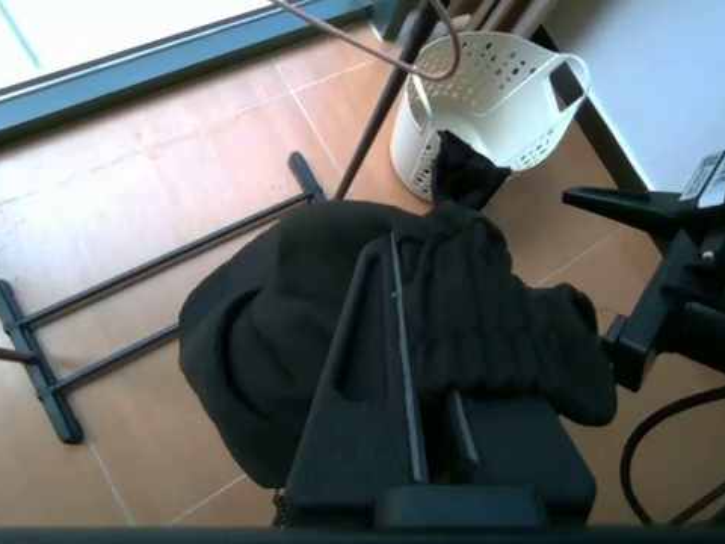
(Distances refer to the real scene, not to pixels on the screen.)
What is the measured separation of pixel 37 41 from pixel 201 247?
0.62 metres

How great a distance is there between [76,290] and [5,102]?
1.551 feet

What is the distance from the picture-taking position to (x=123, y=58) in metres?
1.25

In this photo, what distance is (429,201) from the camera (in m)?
1.37

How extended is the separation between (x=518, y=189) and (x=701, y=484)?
3.325 ft

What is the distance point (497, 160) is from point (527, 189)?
0.14 meters

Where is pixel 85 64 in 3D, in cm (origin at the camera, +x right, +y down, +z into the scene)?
(-68.0, -51.1, 122.1)

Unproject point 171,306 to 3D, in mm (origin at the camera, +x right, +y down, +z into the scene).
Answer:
(-454, 81, 1185)

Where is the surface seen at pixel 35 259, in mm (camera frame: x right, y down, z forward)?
(-751, -30, 1145)

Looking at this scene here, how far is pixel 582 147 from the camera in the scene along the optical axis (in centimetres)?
161.5

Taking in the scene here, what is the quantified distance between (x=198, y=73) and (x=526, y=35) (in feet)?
3.09

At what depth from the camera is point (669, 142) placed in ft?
4.60

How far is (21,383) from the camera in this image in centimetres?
108.2

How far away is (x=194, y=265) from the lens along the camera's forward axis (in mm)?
1220

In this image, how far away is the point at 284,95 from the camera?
4.549 ft

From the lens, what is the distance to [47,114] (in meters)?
1.18

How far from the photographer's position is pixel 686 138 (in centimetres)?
135.1

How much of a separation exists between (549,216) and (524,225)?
99mm
